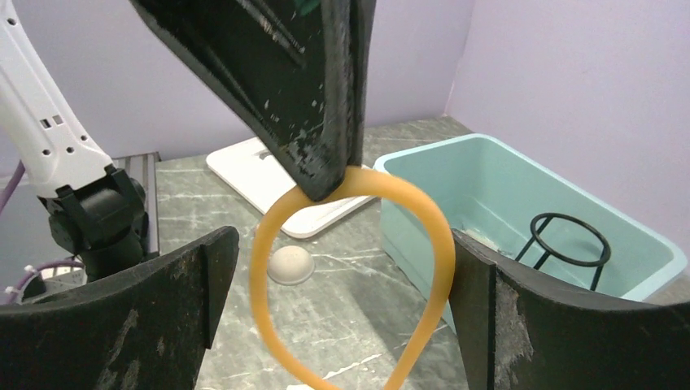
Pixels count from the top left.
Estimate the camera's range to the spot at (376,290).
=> approx. 0.468 m
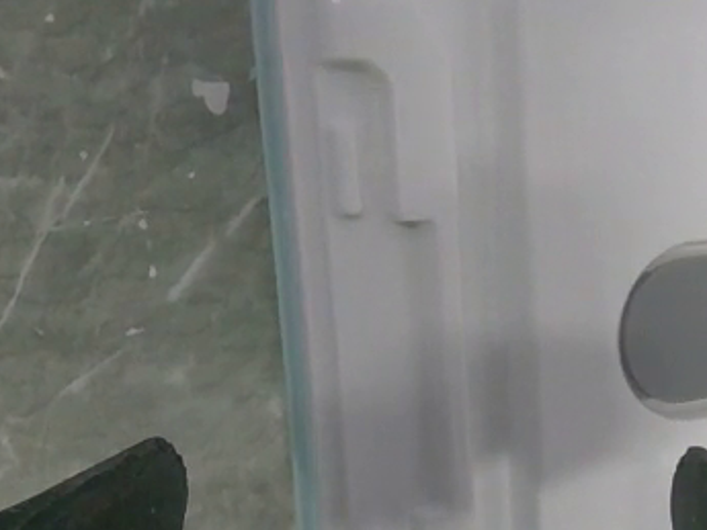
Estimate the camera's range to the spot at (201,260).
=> approx. 0.308 m
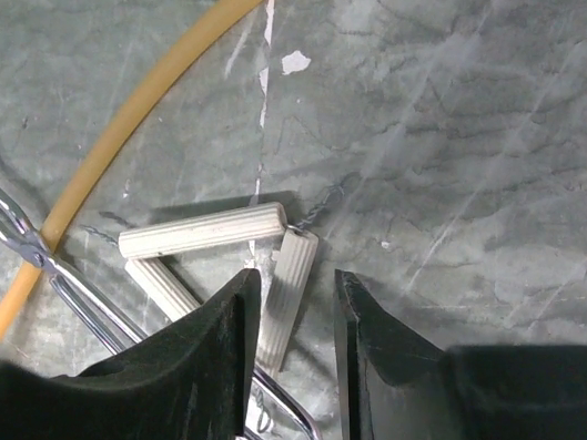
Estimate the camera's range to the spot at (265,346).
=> approx. 0.166 m
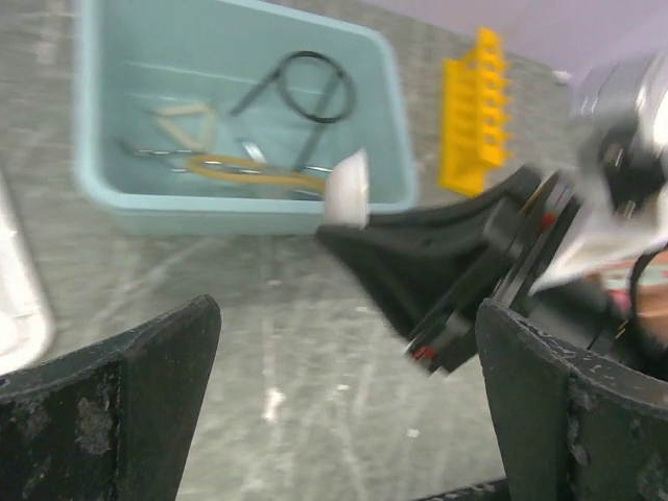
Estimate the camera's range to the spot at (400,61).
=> approx. 0.696 m
